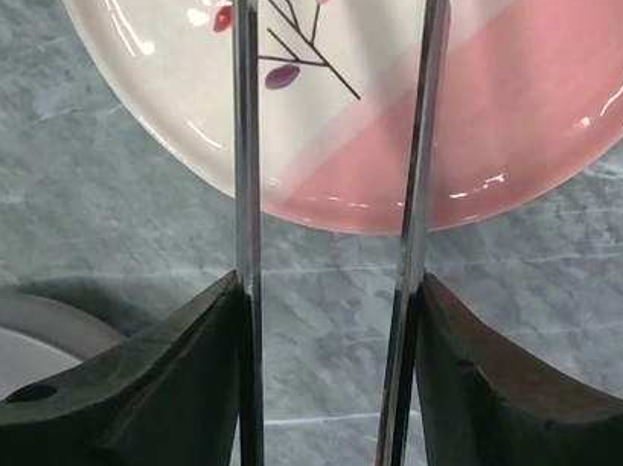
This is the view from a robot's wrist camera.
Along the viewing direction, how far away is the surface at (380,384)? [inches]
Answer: 10.5 inches.
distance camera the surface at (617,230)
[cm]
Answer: 22.2 centimeters.
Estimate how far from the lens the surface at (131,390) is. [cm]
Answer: 7.9 centimeters.
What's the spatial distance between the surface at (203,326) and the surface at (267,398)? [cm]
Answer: 17.8 centimeters.
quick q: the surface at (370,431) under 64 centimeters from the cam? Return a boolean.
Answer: True
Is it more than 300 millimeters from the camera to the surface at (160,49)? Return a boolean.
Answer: False
